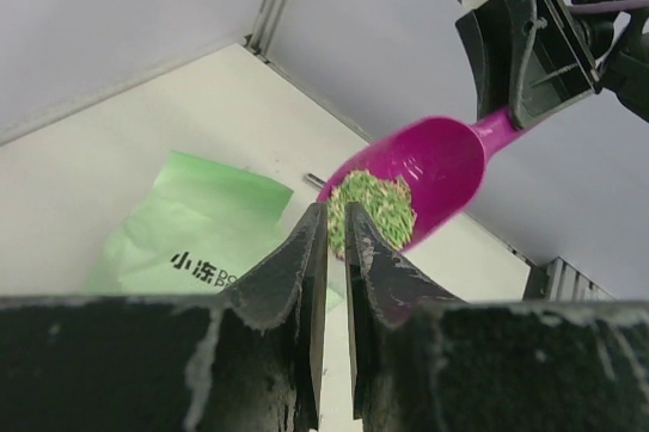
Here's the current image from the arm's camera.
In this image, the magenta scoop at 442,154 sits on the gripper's right.
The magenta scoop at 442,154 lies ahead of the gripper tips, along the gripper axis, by 3.7 in.
